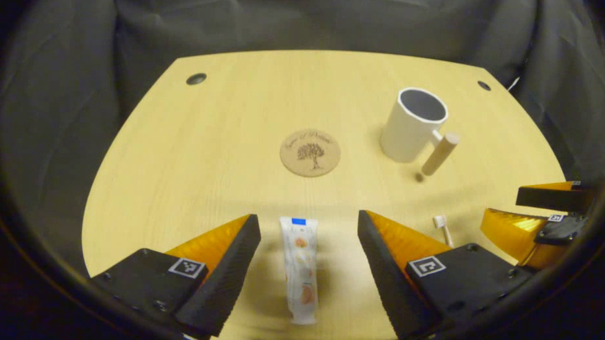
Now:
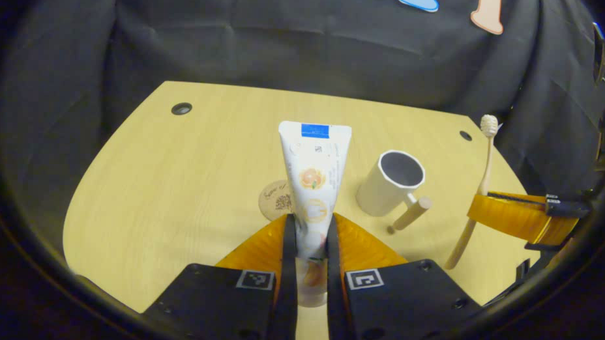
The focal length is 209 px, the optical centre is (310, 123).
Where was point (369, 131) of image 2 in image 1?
[386, 82]
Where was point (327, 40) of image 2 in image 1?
[332, 0]
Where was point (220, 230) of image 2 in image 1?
[243, 185]
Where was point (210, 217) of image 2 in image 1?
[232, 174]
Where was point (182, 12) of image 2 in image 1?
out of view
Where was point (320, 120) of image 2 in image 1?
[335, 74]
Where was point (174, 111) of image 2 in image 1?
[189, 82]
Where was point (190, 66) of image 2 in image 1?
[199, 43]
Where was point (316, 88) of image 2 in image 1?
[328, 48]
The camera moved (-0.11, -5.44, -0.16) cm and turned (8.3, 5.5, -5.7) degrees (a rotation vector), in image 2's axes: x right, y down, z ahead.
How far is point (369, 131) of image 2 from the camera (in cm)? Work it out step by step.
In image 1: (386, 82)
Lens distortion: too large to triangulate
Estimated depth ~ 54.9 cm
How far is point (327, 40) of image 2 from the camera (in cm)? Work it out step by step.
In image 1: (332, 0)
Lens distortion: too large to triangulate
Estimated depth ~ 66.6 cm
